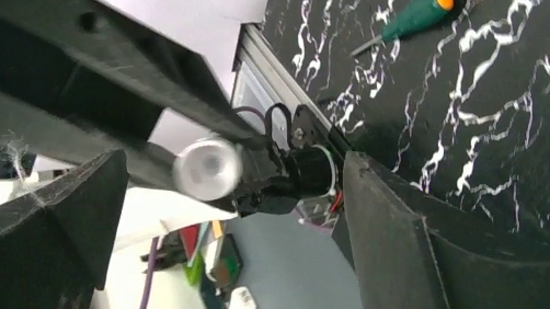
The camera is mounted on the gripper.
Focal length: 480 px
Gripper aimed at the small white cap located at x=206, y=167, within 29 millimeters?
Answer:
Yes
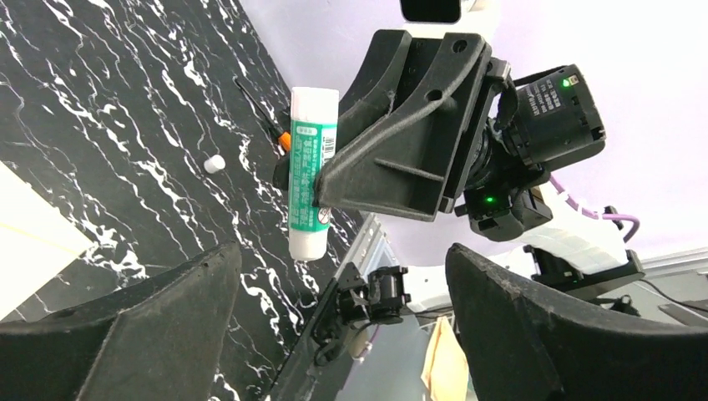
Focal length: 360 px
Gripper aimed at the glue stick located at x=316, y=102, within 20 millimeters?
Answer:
No
